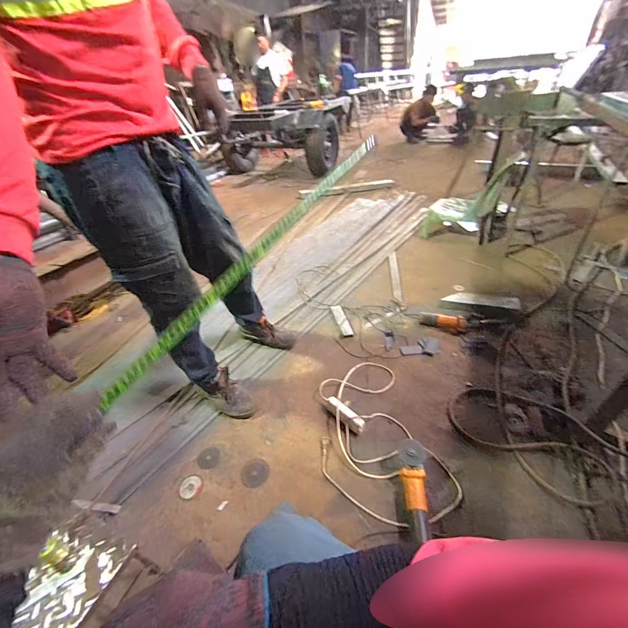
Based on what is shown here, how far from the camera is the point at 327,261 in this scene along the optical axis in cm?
222.4

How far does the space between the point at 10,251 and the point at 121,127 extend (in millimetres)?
401

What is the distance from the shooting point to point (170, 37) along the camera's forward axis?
84.9 cm

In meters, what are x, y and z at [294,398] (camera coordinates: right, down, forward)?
(-0.081, 0.354, 1.285)

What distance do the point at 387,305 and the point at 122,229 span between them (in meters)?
1.37

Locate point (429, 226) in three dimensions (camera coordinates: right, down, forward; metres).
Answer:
(0.958, -0.723, 2.562)

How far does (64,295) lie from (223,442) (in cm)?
169.8

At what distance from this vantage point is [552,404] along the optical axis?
114.2cm

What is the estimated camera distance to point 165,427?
120.7 centimetres

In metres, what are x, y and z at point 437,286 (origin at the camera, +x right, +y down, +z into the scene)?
(0.808, -0.180, 2.018)

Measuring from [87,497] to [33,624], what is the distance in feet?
1.22

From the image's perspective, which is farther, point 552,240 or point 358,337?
point 552,240

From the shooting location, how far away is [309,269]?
216.2cm

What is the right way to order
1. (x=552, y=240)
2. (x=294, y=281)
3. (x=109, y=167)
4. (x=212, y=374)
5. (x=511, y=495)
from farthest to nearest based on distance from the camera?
1. (x=552, y=240)
2. (x=294, y=281)
3. (x=212, y=374)
4. (x=511, y=495)
5. (x=109, y=167)

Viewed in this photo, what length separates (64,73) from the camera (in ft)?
1.82

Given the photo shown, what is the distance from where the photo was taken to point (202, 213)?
0.93 m

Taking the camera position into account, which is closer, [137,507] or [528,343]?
[137,507]

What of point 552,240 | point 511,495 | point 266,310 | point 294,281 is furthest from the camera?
point 552,240

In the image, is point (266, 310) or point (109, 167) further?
point (266, 310)

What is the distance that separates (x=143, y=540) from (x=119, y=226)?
87.6cm

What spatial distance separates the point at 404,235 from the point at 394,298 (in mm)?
937

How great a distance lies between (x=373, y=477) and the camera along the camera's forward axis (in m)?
1.00

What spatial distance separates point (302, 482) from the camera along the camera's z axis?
1001 millimetres
